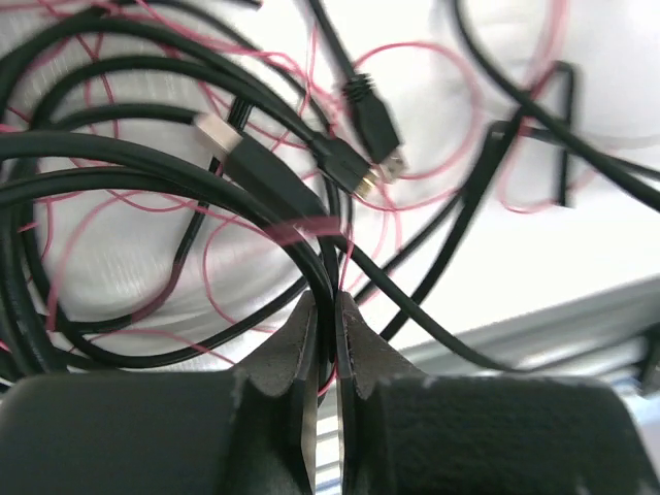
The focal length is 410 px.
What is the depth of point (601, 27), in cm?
18.4
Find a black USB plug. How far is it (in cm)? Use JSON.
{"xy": [372, 123], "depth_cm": 16.5}
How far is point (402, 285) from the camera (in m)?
0.217
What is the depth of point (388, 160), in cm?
17.5
